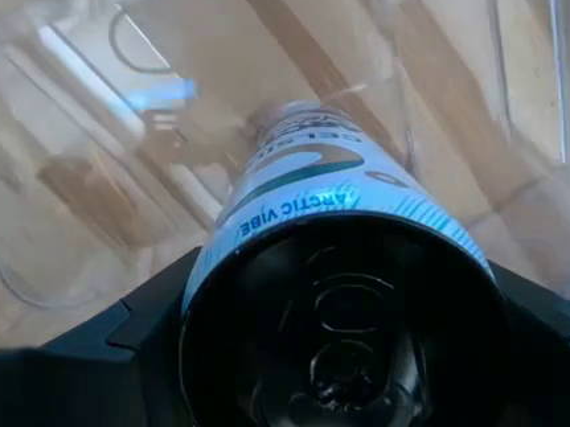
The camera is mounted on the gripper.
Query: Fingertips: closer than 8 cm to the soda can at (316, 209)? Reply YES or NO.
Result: YES.
